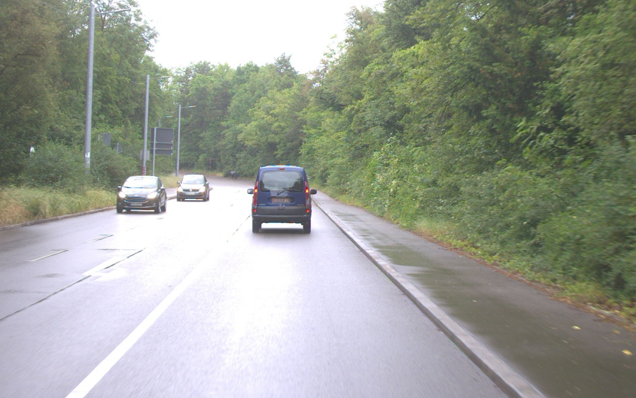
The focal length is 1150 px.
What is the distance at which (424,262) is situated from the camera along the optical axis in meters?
19.7

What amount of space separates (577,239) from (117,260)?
9.08 m

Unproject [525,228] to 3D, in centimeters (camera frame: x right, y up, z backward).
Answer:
(345, -48, -1913)

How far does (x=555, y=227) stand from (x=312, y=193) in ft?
47.3

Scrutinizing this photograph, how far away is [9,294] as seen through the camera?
47.7ft

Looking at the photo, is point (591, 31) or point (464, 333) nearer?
point (464, 333)

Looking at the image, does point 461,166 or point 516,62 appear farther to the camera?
point 461,166

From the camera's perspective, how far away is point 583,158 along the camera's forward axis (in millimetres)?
17956

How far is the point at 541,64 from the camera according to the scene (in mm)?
19117

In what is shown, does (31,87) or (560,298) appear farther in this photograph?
(31,87)

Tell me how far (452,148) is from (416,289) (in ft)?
62.0

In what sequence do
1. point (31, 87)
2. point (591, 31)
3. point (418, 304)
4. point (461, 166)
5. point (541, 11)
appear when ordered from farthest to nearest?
point (31, 87) > point (461, 166) > point (541, 11) > point (591, 31) > point (418, 304)

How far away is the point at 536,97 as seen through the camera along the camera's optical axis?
20.1m

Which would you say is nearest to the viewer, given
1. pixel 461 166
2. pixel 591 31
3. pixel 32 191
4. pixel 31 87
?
pixel 591 31

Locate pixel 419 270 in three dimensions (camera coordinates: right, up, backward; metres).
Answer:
(1.60, -1.11, -18.10)

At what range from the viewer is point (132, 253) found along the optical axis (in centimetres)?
2235

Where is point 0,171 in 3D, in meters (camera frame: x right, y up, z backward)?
(-9.29, 0.80, -33.72)

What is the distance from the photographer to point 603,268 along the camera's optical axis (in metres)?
13.9

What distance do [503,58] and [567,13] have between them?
173 cm

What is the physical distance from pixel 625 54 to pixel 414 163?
22.0m

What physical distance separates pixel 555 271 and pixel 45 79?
67.8ft

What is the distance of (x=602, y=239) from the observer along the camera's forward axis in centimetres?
1379

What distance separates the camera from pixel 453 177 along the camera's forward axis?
31.6 metres
